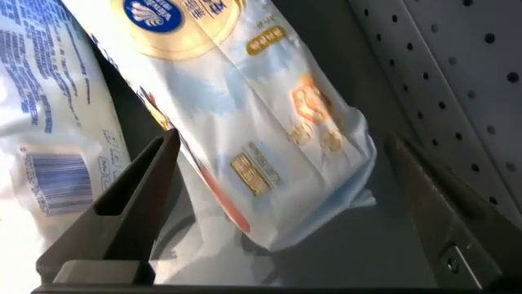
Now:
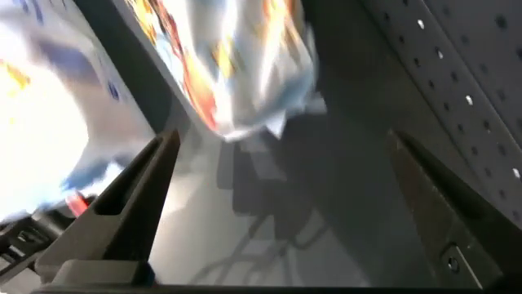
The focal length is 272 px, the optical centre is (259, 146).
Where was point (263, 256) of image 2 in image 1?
out of view
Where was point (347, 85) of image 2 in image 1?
[381, 209]
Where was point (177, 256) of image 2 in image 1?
out of view
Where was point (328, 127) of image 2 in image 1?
[350, 256]
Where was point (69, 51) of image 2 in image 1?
[69, 165]
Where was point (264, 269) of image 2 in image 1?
out of view
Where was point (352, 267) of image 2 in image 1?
out of view
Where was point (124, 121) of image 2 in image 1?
hidden
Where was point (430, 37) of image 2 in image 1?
[488, 181]
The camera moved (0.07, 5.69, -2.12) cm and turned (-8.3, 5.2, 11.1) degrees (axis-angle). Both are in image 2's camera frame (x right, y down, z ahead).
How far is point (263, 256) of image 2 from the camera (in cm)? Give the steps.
Match in image 1: out of view, so can't triangulate
Depth by eye ≈ 22.4 cm
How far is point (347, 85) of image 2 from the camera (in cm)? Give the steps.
Match in image 1: (381, 209)
Lens distortion: small
Corrected for the turn = (381, 209) rotated by (8.3, -5.2, -11.1) degrees = (356, 146)
Shift in y = 146 - 85 = 61 px
Pixels from centre = 146 - 146 = 0 px
Depth = (focal length * move down - pixels from centre * move ahead) / shift = (272 * 5.69 - 0 * (-2.12)) / 61 = (1547.68 - 0) / 61 = 1547.68 / 61 = 25.4 cm
